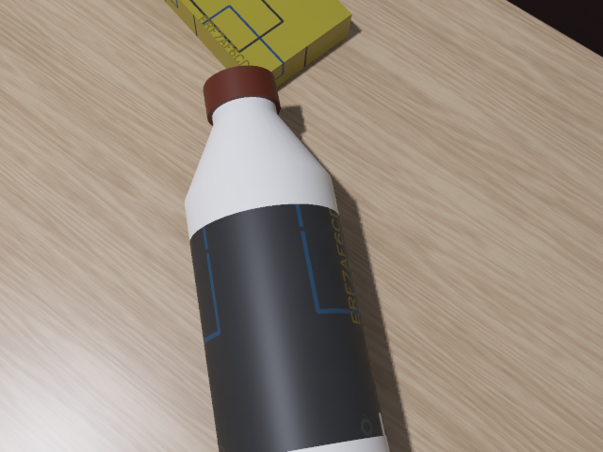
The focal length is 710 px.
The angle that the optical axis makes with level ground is 71 deg.
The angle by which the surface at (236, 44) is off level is 0 deg.
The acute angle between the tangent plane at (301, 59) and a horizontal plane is 90 deg.
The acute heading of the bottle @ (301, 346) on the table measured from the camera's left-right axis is 80 deg.
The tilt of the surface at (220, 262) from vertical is 51 deg.
